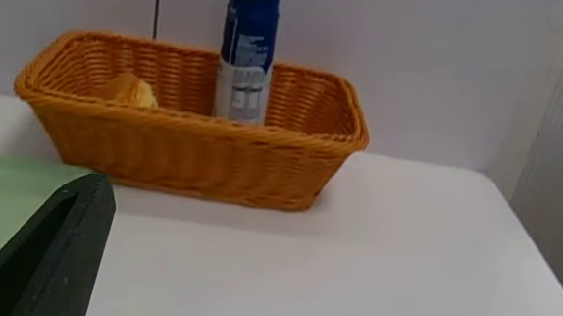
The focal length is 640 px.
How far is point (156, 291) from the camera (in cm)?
43.8
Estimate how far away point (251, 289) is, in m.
0.461
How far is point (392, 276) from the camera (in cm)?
51.6
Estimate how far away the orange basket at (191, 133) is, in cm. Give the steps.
Actual size ≈ 27.2 cm
Edge pixels: (14, 91), (358, 151)
Size in the image = √((358 − 14)² + (151 − 91)²) = 349 px
Depth = focal length × actual size ÷ size in the image = 640 × 27.2 ÷ 349 = 49.9 cm
